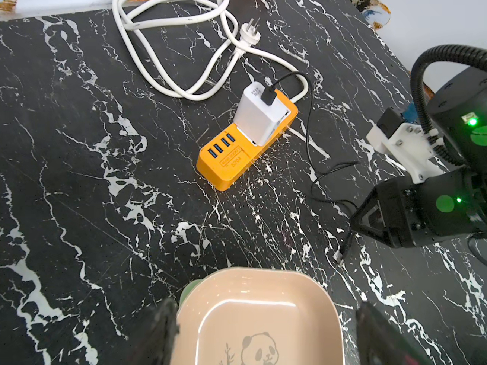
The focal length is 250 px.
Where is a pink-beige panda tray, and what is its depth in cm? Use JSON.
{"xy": [257, 324], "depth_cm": 22.8}
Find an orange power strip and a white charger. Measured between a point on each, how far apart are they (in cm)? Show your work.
Orange power strip: at (238, 158), depth: about 29.6 cm
White charger: at (257, 119), depth: about 28.3 cm
Difference in the image plane: about 4.6 cm
Depth difference = 29.6 - 28.3 = 1.3 cm
Total distance = sqrt(difference in the image plane^2 + depth difference^2) = sqrt(4.6^2 + 1.3^2) = 4.8 cm
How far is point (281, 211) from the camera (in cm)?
32.2
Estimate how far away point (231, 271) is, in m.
0.21
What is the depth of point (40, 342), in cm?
20.4
